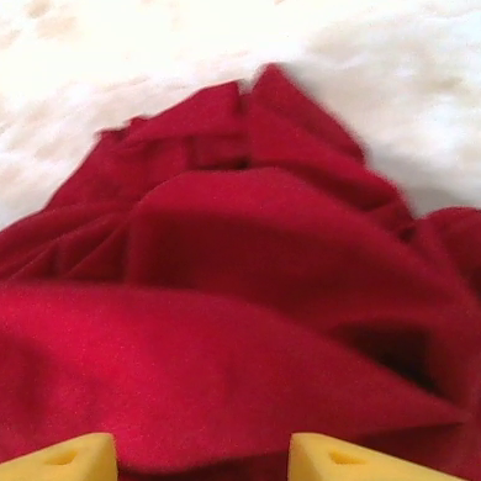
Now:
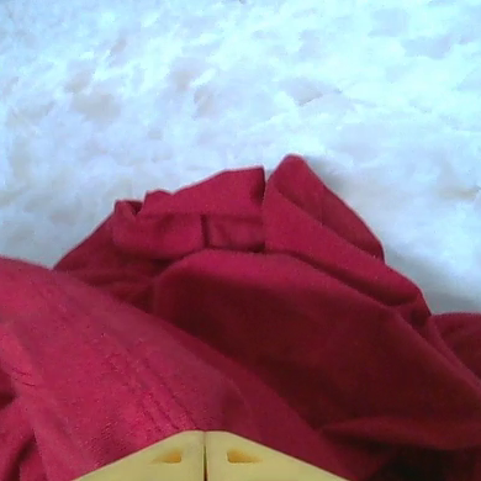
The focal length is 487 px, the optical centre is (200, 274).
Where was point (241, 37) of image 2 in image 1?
out of view
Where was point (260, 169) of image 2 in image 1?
[235, 85]
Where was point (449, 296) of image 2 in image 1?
[433, 191]
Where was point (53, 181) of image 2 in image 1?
[32, 117]
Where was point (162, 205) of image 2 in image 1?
[145, 131]
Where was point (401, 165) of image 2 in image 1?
[380, 62]
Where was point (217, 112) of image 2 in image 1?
[189, 24]
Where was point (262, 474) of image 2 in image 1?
on the gripper
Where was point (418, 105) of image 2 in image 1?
out of view
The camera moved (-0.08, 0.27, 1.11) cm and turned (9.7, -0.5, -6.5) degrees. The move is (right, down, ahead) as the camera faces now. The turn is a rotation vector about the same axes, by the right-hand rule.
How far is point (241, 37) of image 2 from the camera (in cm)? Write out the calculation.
Match in image 1: out of view, so can't triangulate
Depth ≈ 43.2 cm
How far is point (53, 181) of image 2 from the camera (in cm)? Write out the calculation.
Match in image 1: (32, 117)
Lens distortion: small
Corrected for the turn = (32, 117) rotated by (-9.7, 0.5, 6.5) degrees = (57, 188)
Parallax in y = 188 - 181 = 7 px, too small to triangulate
Depth ≈ 43.7 cm
